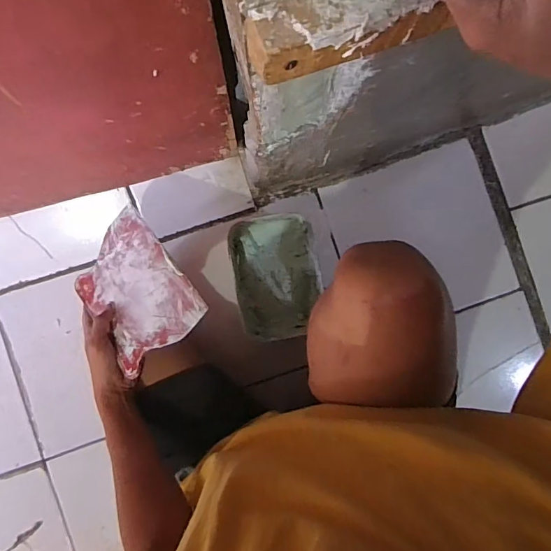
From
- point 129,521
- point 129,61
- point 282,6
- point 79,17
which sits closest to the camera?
point 282,6

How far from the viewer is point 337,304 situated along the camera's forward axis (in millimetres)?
372

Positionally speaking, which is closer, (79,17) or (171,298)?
(79,17)

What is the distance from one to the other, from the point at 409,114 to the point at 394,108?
0.180 ft

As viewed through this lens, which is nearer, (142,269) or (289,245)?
(142,269)

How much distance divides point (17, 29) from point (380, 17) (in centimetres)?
24.1

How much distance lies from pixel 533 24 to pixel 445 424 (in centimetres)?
27.0

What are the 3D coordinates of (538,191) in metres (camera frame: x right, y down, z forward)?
(0.451, -0.145, 0.728)

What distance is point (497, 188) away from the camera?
77.4 centimetres

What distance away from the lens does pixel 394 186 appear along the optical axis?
0.778 m

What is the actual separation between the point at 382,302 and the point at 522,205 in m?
0.566

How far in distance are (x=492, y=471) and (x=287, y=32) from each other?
28.2 centimetres

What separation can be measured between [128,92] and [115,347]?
31.0 centimetres

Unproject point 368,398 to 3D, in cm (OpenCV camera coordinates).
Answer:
(8.7, 11.5, 39.7)

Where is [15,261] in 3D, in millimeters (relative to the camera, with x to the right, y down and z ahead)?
(-443, -24, 723)

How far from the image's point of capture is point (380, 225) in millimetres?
779

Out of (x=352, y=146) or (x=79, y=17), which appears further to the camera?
(x=352, y=146)

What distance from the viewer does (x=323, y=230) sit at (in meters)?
0.763

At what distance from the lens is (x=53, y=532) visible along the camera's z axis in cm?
72.5

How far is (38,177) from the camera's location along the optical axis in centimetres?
54.3

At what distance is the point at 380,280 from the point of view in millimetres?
344

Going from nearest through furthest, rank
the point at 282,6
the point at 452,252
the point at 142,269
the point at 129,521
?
the point at 282,6 → the point at 129,521 → the point at 142,269 → the point at 452,252

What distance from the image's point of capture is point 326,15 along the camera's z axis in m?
0.234
